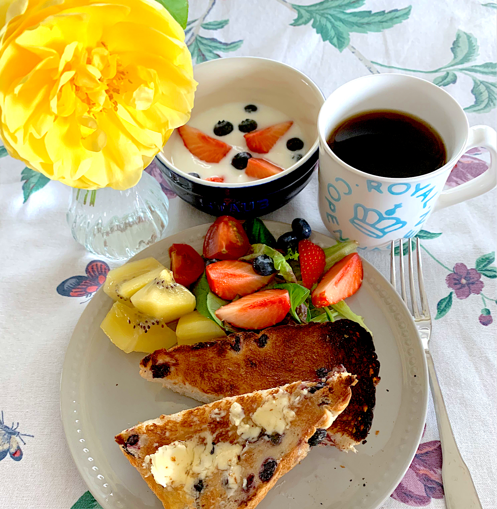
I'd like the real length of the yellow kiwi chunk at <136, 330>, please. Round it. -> 2 inches
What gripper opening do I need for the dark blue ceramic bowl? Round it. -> 4 inches
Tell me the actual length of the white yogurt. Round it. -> 3 inches
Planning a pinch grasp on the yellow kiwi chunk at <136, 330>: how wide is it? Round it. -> 1 inch
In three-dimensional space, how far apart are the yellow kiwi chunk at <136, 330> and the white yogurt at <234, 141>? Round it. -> 5 inches
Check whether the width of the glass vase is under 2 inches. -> no
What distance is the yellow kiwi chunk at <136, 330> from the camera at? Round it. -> 16 inches
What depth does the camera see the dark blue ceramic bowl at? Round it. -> 19 inches
